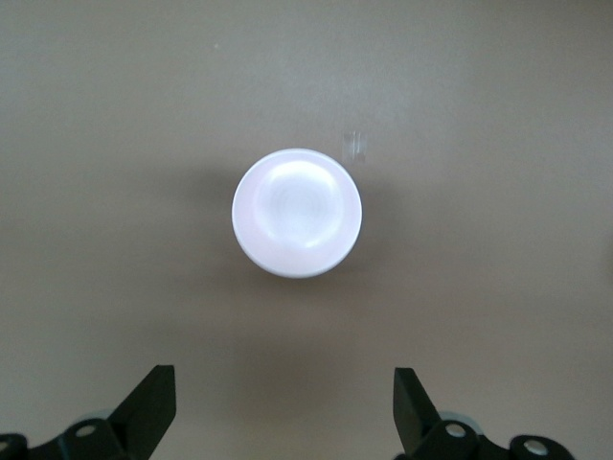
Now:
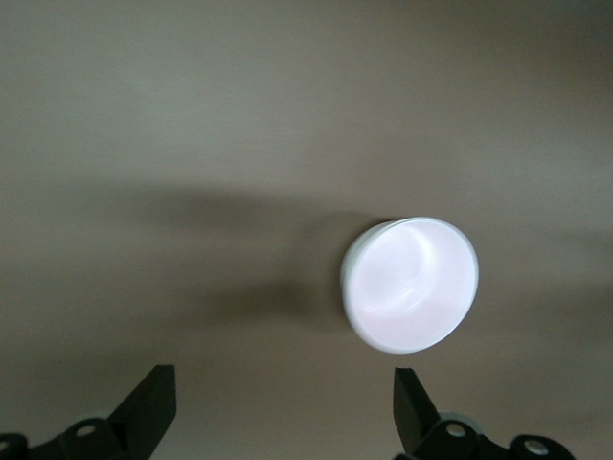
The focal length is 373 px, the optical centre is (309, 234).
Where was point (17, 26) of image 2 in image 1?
[442, 64]
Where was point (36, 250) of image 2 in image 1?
[423, 230]
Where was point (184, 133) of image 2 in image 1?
[544, 139]
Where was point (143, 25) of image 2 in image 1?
[529, 54]
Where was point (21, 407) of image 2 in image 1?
[393, 345]
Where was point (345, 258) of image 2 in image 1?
out of view
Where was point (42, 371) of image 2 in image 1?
[410, 320]
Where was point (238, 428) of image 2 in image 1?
[542, 383]
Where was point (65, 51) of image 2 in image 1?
[470, 79]
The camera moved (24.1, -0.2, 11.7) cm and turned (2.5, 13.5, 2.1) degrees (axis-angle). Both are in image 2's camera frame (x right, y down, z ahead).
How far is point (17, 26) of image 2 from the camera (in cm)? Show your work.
In image 1: (442, 64)
Lens distortion: small
Corrected for the turn = (442, 64) rotated by (-2.5, -13.5, -2.1) degrees = (342, 88)
Shift in x = 342 − 17 = 325 px
Pixels from centre = 342 − 309 = 33 px
Depth = (focal length × move right − pixels from centre × move ahead) / shift = (373 × 24.1 − 33 × 11.7) / 325 = (8989.3 − 386.1) / 325 = 8603.2 / 325 = 26.5 cm
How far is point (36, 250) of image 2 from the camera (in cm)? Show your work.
In image 1: (423, 230)
Lens distortion: small
Corrected for the turn = (423, 230) rotated by (-2.5, -13.5, -2.1) degrees = (332, 244)
Shift in x = 332 − 36 = 296 px
Pixels from centre = 332 − 309 = 23 px
Depth = (focal length × move right − pixels from centre × move ahead) / shift = (373 × 24.1 − 23 × 11.7) / 296 = (8989.3 − 269.1) / 296 = 8720.2 / 296 = 29.5 cm
